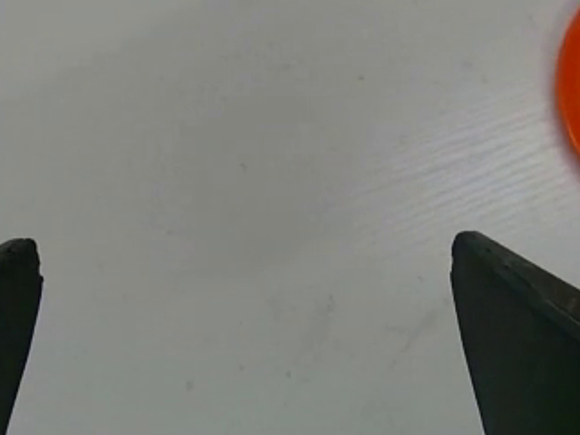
For this image, determine the depth of the spot at (20, 347).
[1] 2.6 inches
[2] 5.5 inches
[3] 0.6 inches
[4] 1.2 inches
[2]
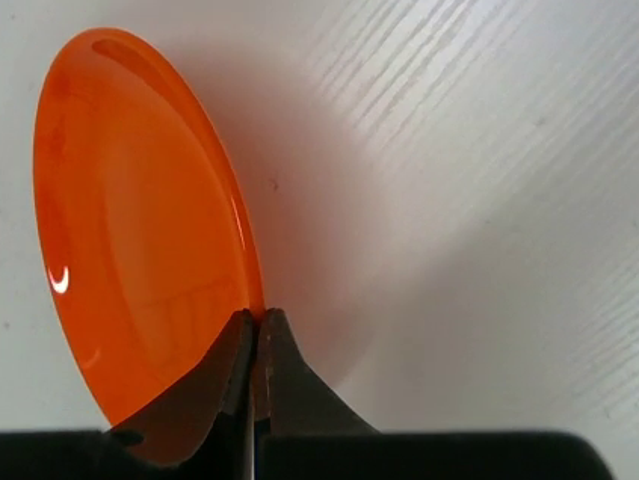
For this image, determine the depth of the spot at (123, 361).
[1] 8.9 inches
[2] 18.1 inches
[1]
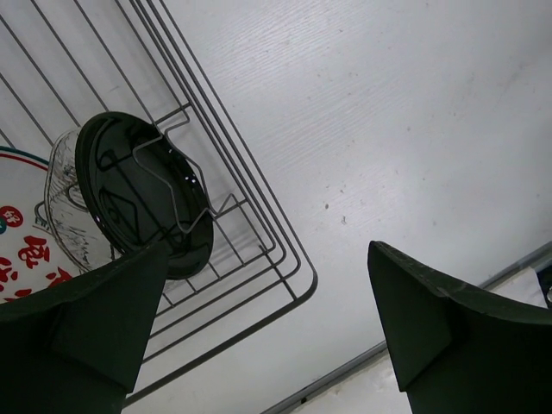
For this image, determine the depth of the spot at (31, 67).
[1] 12.2 inches
[2] 25.1 inches
[3] 17.5 inches
[1]
